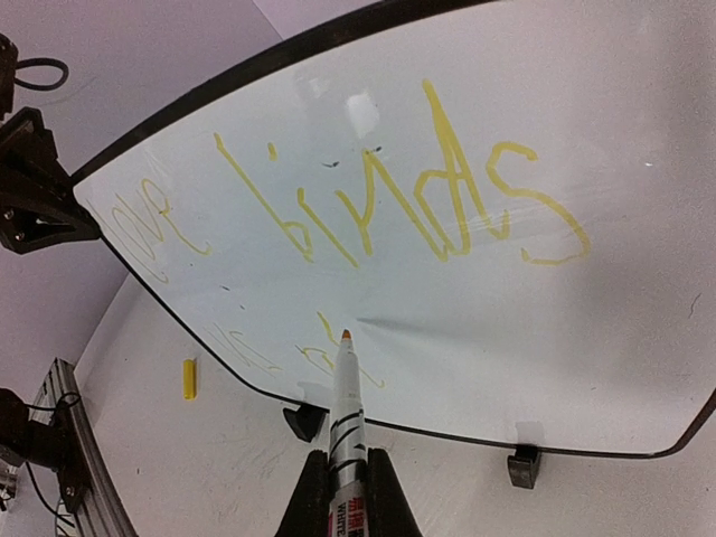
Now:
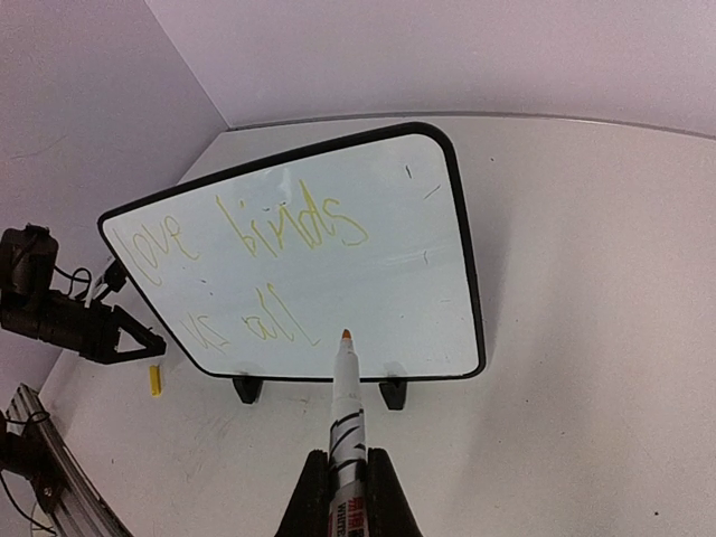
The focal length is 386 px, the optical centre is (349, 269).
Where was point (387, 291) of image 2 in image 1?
[580, 350]
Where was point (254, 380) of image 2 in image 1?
[315, 413]
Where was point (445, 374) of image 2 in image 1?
[616, 450]
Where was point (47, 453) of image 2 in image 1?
[74, 445]
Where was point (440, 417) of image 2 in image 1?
[586, 507]
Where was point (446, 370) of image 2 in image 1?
[620, 446]
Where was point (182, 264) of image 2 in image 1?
[187, 259]
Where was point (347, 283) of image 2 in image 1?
[503, 330]
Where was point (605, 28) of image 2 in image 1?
out of view
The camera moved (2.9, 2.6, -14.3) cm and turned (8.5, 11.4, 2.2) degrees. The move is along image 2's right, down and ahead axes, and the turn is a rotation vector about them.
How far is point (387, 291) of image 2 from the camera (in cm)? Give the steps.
In image 1: (580, 350)
Lens distortion: too large to triangulate
Depth: about 26.1 cm
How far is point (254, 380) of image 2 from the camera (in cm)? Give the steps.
In image 1: (315, 413)
Lens distortion: small
With the camera's turn undone = (315, 413) rotated by (-8.5, -11.4, -2.2) degrees = (237, 493)
Disparity in y = 493 - 380 = 113 px
Pixels from centre = 493 - 269 = 224 px
Depth = (focal length * move down - pixels from centre * move ahead) / disparity = (386 * 2.6 - 224 * (-14.3)) / 113 = (1003.6 - (-3203.2)) / 113 = 4206.8 / 113 = 37.2 cm
